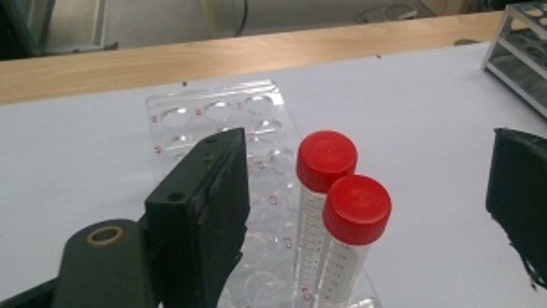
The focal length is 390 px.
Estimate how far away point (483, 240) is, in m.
0.27
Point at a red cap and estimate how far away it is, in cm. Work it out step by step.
Position in the image: (357, 208)
Edge pixels: (345, 243), (368, 177)
Span in the image = √((368 - 345)² + (243 - 177)²) = 70 px
Actual span ≈ 2.3 cm
Distance = focal length · actual span / span in the image = 390 · 2.3 / 70 = 12.8 cm
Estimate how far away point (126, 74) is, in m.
0.39
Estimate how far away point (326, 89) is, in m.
0.37
